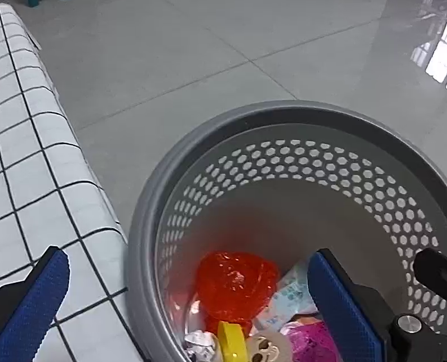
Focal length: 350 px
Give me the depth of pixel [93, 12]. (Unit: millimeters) 1247
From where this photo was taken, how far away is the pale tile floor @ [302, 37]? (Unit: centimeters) 121.4
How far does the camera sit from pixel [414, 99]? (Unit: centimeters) 106.5
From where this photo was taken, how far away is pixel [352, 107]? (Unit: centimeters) 99.4
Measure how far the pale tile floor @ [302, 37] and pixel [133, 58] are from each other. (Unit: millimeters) 639
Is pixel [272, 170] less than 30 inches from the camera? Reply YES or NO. YES.
